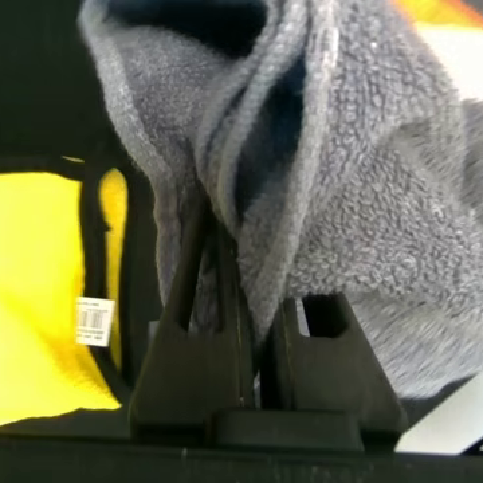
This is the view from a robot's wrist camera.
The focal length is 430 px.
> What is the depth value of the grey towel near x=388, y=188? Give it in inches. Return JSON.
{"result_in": 4.0}
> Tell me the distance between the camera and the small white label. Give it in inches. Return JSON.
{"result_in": 8.7}
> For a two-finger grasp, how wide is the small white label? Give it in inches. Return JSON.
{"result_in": 0.7}
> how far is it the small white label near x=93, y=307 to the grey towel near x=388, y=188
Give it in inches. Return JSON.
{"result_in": 6.3}
